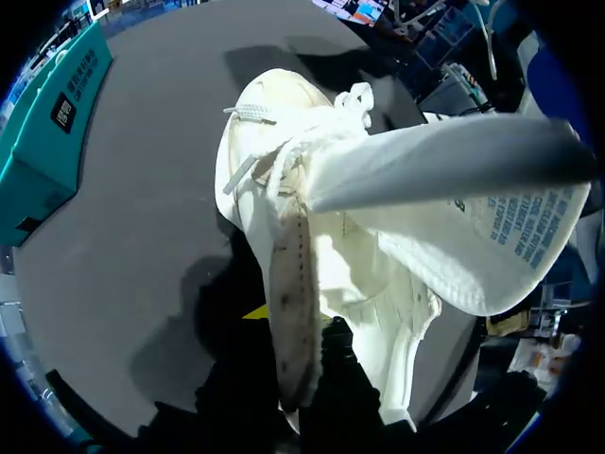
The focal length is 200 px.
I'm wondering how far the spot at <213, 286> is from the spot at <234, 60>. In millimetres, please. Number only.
330

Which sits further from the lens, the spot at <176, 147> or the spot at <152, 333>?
spot at <176, 147>

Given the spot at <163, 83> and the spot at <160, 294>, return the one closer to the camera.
spot at <160, 294>

